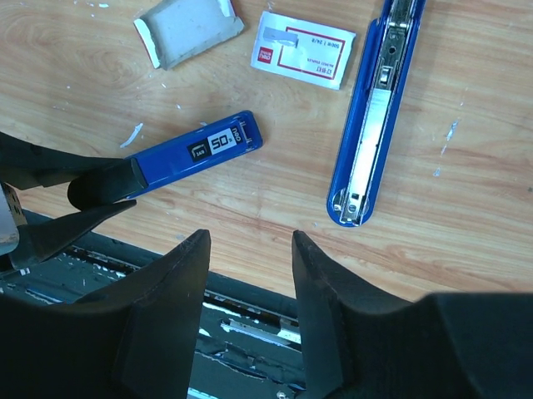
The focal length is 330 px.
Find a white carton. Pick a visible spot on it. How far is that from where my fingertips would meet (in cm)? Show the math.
Where the fingertips would meet: pixel (249, 240), depth ≈ 14.9 cm
White carton: pixel (302, 50), depth ≈ 22.9 cm
Ahead = object depth - fingertip depth = 22.9 - 14.9 = 8.0 cm
Right of the fingertips ≈ 3.4 cm
Down from the fingertips ≈ -12.4 cm
Distance = √(ahead² + right² + down²) = √(8.0² + 3.4² + (-12.4)²) = 15.1 cm
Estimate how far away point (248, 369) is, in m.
0.339
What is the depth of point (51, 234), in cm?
19.1
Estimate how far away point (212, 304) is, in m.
0.331
